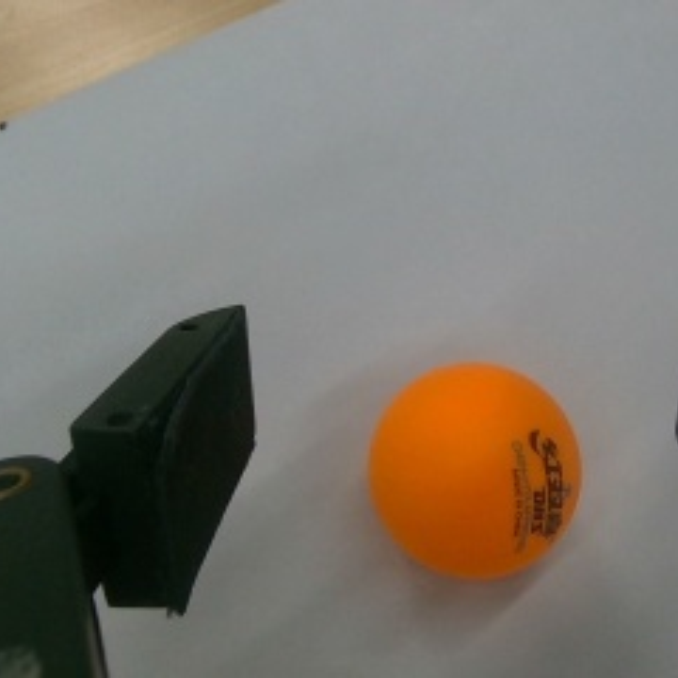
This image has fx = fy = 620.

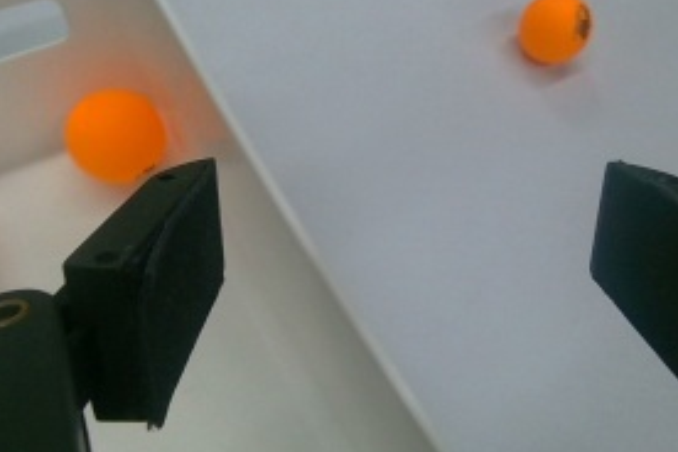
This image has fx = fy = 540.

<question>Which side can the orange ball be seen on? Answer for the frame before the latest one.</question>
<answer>right</answer>
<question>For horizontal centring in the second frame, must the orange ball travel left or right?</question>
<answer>right</answer>
